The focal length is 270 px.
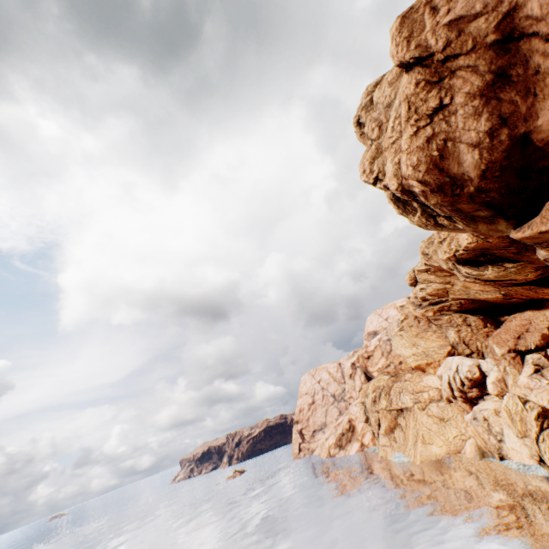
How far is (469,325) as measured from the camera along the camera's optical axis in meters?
50.3

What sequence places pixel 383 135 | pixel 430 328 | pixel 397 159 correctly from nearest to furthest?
1. pixel 397 159
2. pixel 383 135
3. pixel 430 328

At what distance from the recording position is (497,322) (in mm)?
48344

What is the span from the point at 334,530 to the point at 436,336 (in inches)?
1591

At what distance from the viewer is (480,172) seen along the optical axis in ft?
45.0

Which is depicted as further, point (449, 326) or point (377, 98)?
point (449, 326)

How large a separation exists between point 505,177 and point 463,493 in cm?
3836

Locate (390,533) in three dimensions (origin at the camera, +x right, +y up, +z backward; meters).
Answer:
(12.89, -28.69, -30.45)

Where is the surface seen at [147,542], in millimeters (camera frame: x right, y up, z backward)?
(-28650, -60699, -62156)

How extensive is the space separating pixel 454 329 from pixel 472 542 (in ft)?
118

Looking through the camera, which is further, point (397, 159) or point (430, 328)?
point (430, 328)

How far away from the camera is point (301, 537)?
122ft

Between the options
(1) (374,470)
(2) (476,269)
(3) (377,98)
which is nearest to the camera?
(3) (377,98)

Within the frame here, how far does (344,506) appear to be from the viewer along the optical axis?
138 ft

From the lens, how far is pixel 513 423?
31766 millimetres

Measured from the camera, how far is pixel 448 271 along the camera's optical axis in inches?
1844

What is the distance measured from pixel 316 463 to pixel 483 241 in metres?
74.7

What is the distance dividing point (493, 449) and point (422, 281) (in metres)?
28.2

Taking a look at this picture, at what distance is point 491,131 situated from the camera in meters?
12.8

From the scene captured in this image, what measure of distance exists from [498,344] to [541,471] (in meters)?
15.6

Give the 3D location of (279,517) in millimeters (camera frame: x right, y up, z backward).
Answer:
(816, -42054, -47469)

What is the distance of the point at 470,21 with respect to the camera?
12.5 meters

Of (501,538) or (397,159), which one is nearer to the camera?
(397,159)
